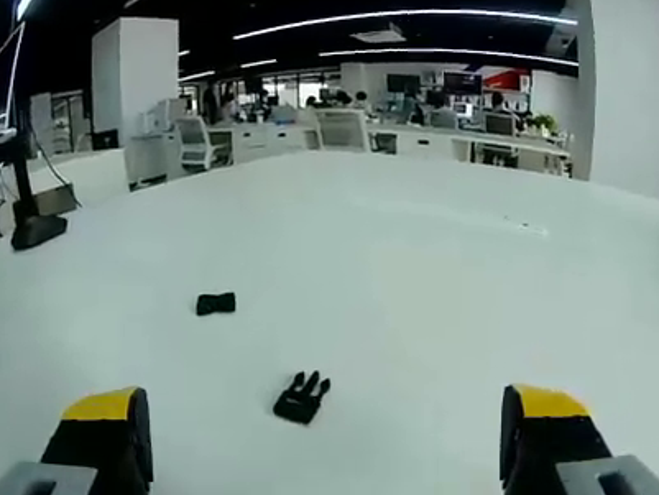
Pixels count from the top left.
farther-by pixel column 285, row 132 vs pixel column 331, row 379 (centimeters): 262.9
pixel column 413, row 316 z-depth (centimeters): 24.7
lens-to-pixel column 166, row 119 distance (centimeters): 360.1
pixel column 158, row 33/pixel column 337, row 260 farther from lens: pixel column 158, row 33
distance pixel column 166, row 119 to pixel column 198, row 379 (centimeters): 420.6
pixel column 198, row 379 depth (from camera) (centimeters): 18.0
